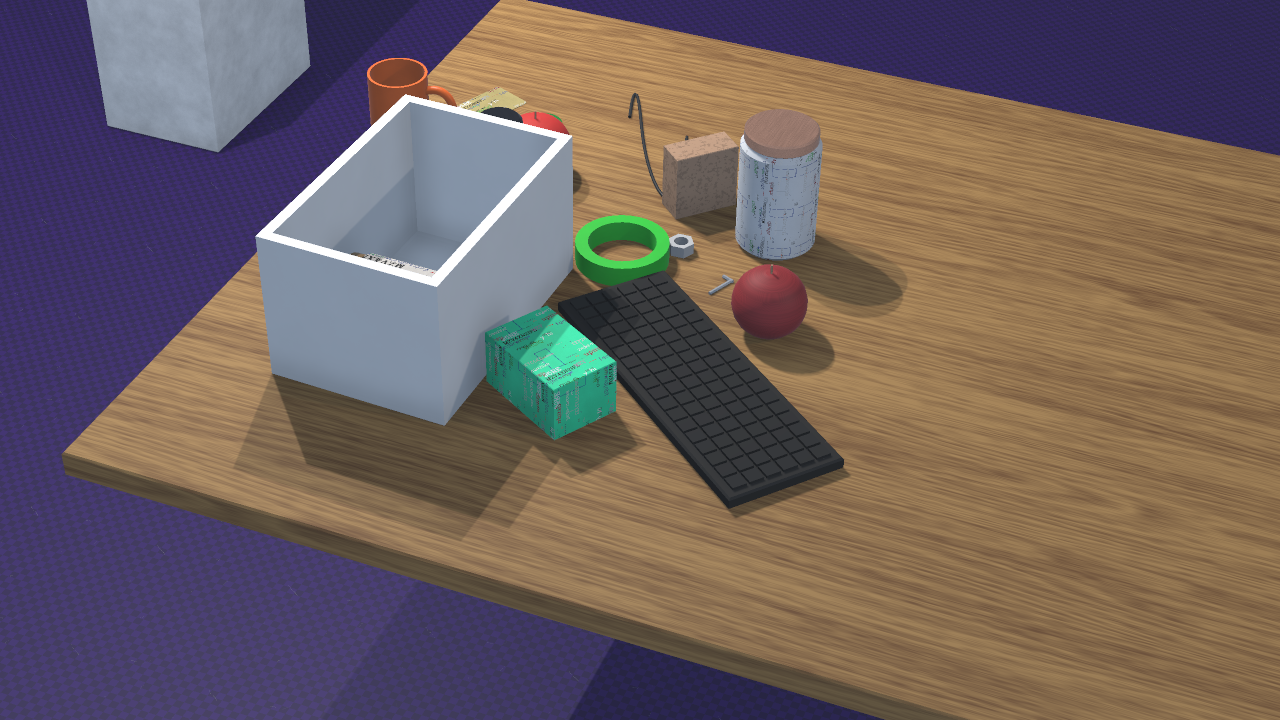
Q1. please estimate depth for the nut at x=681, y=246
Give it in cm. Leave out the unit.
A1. 226

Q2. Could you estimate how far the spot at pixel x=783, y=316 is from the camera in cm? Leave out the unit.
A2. 210

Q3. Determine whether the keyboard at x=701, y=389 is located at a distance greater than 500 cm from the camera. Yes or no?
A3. no

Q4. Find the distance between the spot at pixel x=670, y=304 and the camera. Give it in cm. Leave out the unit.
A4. 217

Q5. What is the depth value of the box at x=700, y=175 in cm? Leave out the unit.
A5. 230

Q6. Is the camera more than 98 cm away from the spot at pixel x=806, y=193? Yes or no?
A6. yes

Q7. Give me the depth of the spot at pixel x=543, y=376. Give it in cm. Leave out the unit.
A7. 199

